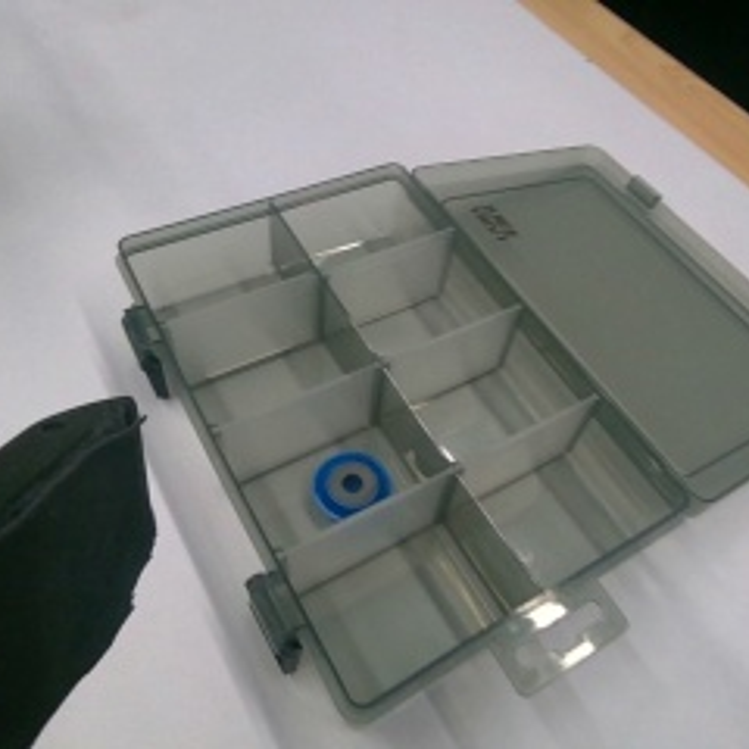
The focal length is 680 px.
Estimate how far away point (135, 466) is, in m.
0.083
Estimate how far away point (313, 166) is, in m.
0.369
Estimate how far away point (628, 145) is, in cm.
41.9
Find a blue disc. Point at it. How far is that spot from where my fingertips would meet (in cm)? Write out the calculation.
Where the fingertips would meet: pixel (470, 413), depth: about 11.2 cm
Blue disc: pixel (351, 479), depth: about 25.4 cm
Ahead = object depth - fingertip depth = 25.4 - 11.2 = 14.2 cm
Right of the fingertips: about -3.3 cm
Down from the fingertips: about 3.3 cm
Distance = sqrt(ahead^2 + right^2 + down^2) = sqrt(14.2^2 + (-3.3)^2 + 3.3^2) = 14.9 cm
